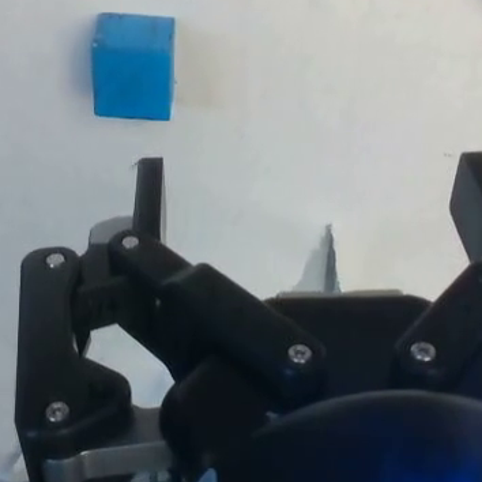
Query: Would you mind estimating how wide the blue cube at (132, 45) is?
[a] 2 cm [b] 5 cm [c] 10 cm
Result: [b]
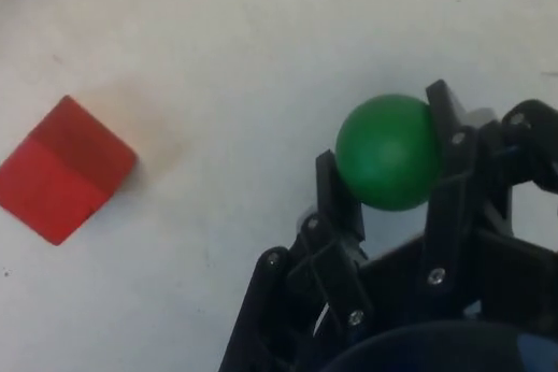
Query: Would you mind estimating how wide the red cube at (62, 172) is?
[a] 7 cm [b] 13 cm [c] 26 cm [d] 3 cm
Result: [a]
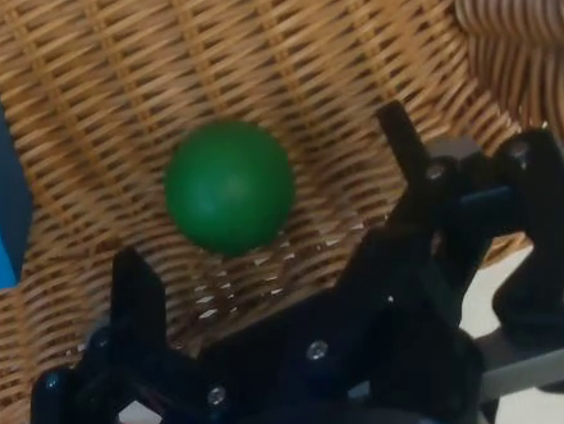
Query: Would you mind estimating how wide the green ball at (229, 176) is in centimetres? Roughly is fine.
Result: 4 cm
